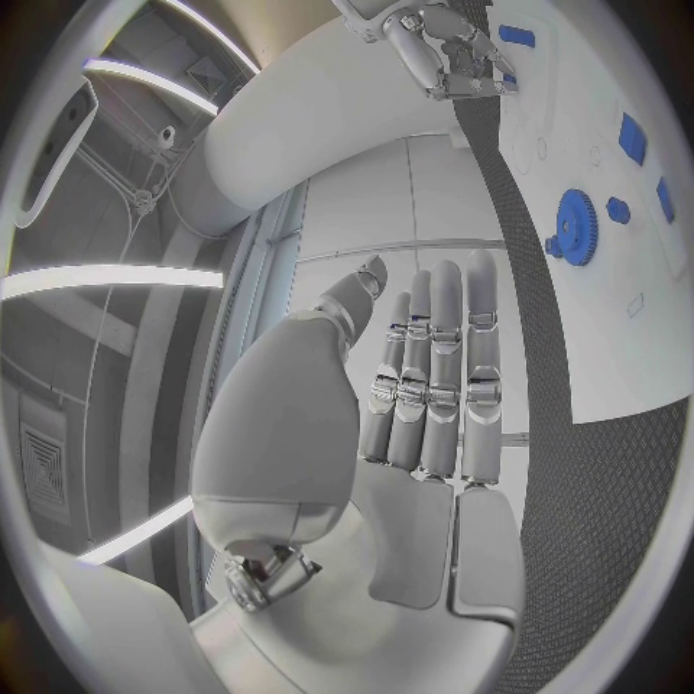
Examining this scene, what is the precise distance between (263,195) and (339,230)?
0.77 metres

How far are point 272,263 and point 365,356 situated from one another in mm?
1707

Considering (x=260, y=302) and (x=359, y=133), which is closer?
(x=359, y=133)

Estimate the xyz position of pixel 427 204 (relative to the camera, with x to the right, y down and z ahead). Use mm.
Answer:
(511, -767, 1116)

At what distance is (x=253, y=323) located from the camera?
202.0 cm

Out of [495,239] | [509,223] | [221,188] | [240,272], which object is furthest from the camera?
[240,272]

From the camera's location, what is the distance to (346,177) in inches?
57.92

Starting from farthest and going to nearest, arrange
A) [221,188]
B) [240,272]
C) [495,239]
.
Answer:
[240,272]
[221,188]
[495,239]

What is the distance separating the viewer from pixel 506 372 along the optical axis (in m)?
0.77

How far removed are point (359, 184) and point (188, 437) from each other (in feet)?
7.40

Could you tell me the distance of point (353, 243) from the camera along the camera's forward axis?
1.28 meters

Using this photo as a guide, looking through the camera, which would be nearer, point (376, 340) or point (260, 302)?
point (376, 340)

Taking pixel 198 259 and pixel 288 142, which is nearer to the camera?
pixel 288 142

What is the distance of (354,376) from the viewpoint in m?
1.05

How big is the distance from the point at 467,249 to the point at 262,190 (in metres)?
1.60

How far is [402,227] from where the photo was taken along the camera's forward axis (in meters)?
1.16

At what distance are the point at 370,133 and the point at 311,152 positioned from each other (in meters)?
0.43

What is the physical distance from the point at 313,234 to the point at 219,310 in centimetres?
105.3

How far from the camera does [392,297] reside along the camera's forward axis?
105.1 cm

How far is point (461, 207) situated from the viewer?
1015mm

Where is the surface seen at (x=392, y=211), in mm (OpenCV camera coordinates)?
(289, -753, 1209)

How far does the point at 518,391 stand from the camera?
0.73 metres

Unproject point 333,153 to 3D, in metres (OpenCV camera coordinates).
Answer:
(-0.124, -1.130, 1.159)
